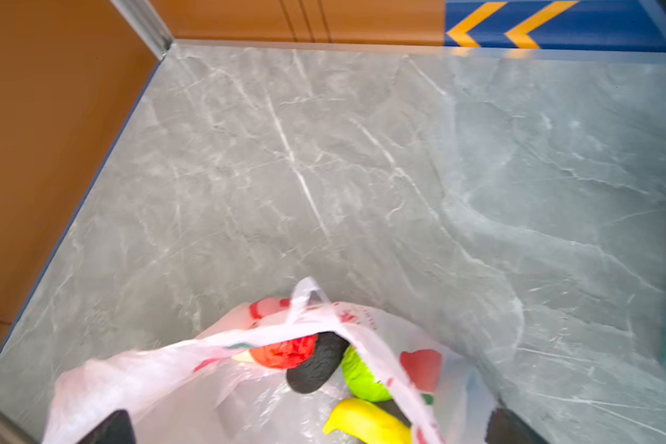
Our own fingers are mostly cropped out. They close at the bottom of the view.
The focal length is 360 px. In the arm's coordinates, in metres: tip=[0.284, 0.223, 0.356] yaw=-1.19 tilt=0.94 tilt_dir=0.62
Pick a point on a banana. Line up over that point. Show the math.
Banana: pixel (359, 417)
Spot straight below the gripper: (406, 407)
Error right in the image ≈ -0.043 m
Error up in the image ≈ -0.008 m
Image right, in the arm's axes = (cos(yaw), sin(yaw)) = (cos(-1.19), sin(-1.19)) = (0.372, -0.928)
Image up, in the arm's axes = (-sin(yaw), cos(yaw)) = (0.928, 0.372)
Move = error right × image right + error up × image up = -0.043 × (0.372, -0.928) + (-0.008) × (0.928, 0.372) = (-0.023, 0.037) m
Target = tip + move = (0.284, 0.223) + (-0.023, 0.037) = (0.261, 0.260) m
Distance to move = √((-0.023)² + 0.037²) = 0.044 m
Lined up already (within 0.02 m)? 0.044 ≥ 0.02, so no
